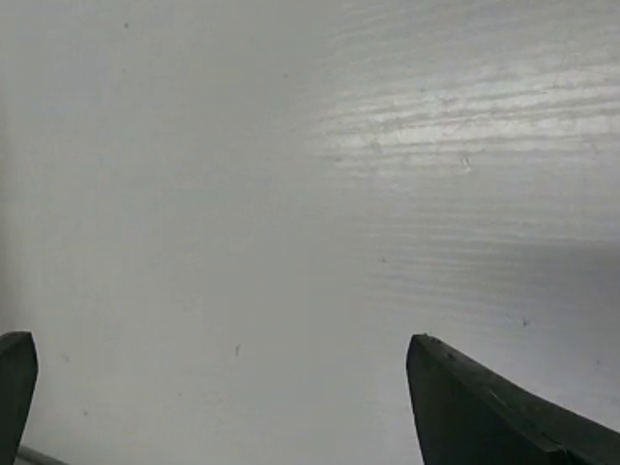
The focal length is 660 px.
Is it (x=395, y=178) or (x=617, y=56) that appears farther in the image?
(x=395, y=178)

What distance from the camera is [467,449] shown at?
4.37 inches

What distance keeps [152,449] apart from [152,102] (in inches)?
7.96

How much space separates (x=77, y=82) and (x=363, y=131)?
192 millimetres

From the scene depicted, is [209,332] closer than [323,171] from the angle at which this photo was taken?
No

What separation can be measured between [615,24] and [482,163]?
5.8cm

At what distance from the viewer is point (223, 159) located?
0.311 meters

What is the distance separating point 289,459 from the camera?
0.315 meters

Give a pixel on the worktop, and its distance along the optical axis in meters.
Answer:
[363, 119], 0.263 meters

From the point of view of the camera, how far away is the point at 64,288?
41.0cm

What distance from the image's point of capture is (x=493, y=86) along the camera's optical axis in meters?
0.232

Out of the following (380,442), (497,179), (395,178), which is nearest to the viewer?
(497,179)

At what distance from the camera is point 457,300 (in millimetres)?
251

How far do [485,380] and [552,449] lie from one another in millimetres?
29

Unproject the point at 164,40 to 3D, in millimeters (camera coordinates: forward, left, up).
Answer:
(323, 72, 94)

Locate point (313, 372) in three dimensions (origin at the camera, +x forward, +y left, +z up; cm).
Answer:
(29.8, -0.1, -6.4)

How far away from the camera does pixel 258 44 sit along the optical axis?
28.8cm

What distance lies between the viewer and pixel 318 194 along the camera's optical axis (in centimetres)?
28.1
